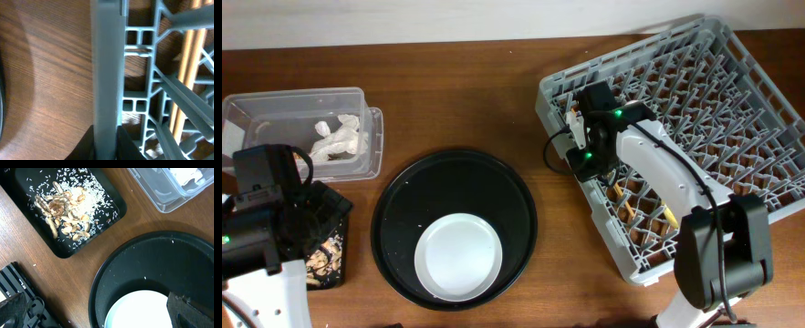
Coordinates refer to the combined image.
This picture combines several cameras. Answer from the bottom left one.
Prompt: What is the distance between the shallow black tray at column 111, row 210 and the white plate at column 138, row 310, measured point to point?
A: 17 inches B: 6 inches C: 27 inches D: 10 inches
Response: D

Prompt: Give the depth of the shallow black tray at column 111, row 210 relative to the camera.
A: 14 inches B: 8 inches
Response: A

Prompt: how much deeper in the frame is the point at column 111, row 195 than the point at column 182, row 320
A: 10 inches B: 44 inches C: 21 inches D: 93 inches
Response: A

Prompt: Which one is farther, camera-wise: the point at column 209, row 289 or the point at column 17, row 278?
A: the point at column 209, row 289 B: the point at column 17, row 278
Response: A

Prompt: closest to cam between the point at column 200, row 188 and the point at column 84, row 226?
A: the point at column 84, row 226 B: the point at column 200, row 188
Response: B

